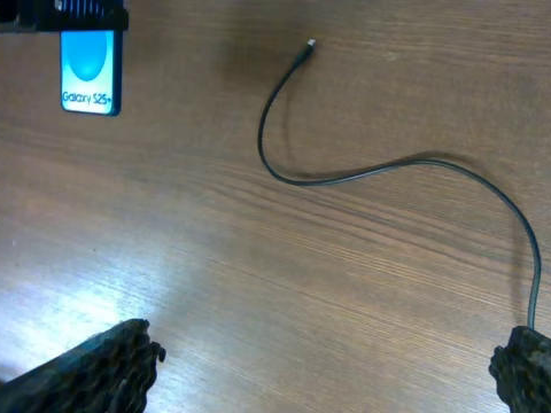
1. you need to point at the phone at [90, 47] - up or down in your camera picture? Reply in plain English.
Move the hand up.
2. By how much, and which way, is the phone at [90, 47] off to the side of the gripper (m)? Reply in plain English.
Approximately 0.207 metres left.
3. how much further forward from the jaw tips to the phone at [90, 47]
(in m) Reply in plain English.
Approx. 0.268 metres.
